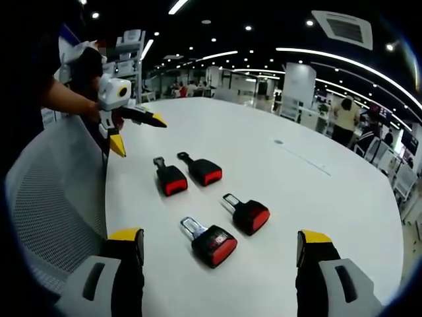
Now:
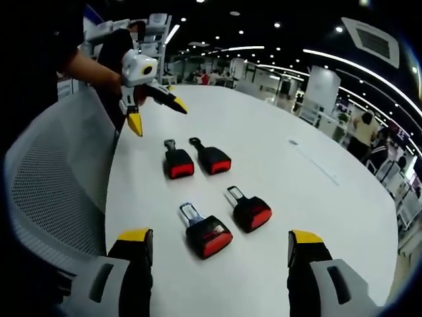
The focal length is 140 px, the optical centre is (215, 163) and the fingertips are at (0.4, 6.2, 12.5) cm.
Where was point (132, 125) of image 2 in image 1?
[115, 147]
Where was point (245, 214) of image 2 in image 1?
[244, 218]
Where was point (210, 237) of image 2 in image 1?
[216, 246]
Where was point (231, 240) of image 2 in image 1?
[236, 245]
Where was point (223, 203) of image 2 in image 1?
[222, 211]
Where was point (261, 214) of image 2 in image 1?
[260, 216]
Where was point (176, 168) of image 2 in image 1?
[170, 185]
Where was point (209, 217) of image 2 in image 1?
[211, 227]
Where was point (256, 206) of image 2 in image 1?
[253, 209]
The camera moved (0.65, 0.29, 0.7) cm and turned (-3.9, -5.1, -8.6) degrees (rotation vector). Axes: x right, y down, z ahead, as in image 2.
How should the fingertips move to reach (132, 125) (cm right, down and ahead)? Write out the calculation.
Same point in image 1: (115, 147)
Lens distortion: too large to triangulate
Depth ≈ 24.1 cm
Right of the camera ≈ -16.6 cm
Down from the camera ≈ -7.6 cm
From the fingertips = (right, down, depth) − fingertips = (-16.6, -7.6, 24.1) − (0.4, 6.2, 12.5) = (-17.0, -13.8, 11.6) cm
Between the fingers? no
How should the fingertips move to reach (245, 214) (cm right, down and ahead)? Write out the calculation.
Same point in image 1: (244, 218)
Lens distortion: small
With the camera's turn undone = (244, 218) rotated by (3.9, 5.1, 8.6) degrees = (248, 213)
Shift in x = 248 − 245 = 3 px, too small to triangulate
Depth ≈ 19.6 cm
Right of the camera ≈ 4.5 cm
Down from the camera ≈ 7.6 cm
From the fingertips = (right, down, depth) − fingertips = (4.5, 7.6, 19.6) − (0.4, 6.2, 12.5) = (4.1, 1.4, 7.1) cm
Between the fingers? no
